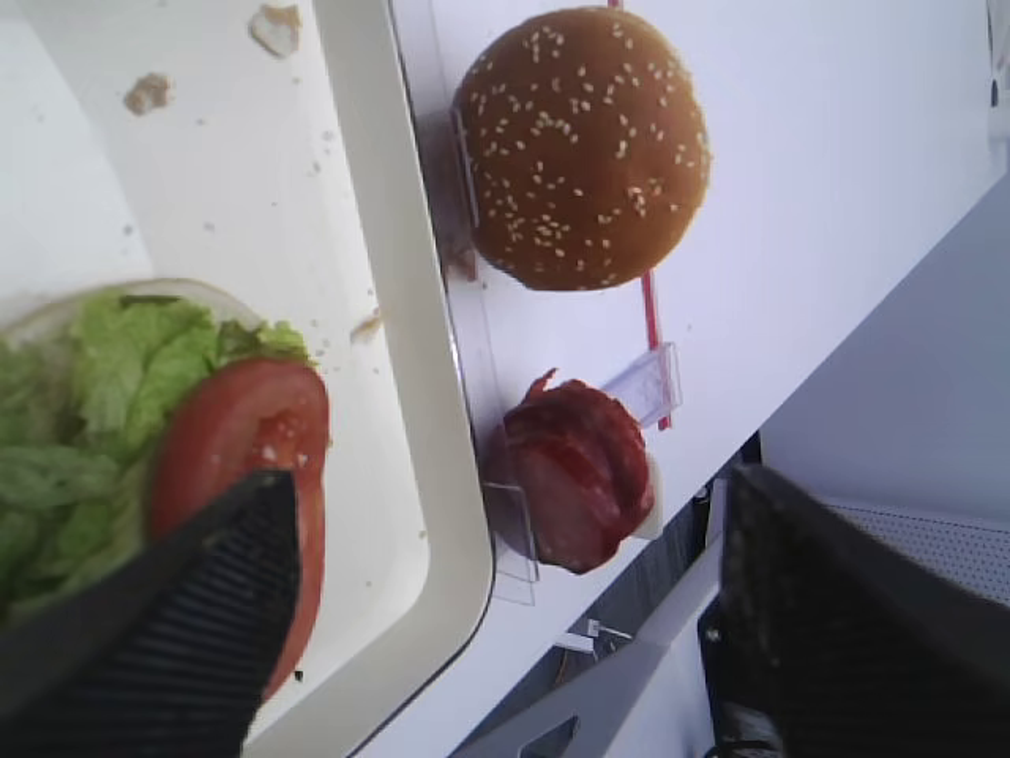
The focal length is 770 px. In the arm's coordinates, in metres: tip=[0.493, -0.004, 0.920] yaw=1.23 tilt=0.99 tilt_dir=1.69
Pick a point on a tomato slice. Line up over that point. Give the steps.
Tomato slice: at (258, 417)
Spot straight below the gripper: (193, 473)
Gap right in the picture ≈ 0.017 m
Gap up in the picture ≈ 0.011 m
Picture right, in the arm's axes = (cos(yaw), sin(yaw)) = (cos(1.23), sin(1.23)) = (0.334, 0.942)
Picture up, in the arm's axes = (-sin(yaw), cos(yaw)) = (-0.942, 0.334)
Move = gap right × picture right + gap up × picture up = 0.017 × (0.334, 0.942) + 0.011 × (-0.942, 0.334) = (-0.005, 0.020) m
Target = tip + move = (0.493, -0.004) + (-0.005, 0.020) = (0.488, 0.016) m
Distance to move = √((-0.005)² + 0.020²) = 0.021 m
Lined up before moving (within 0.02 m)? 0.021 ≥ 0.02, so no
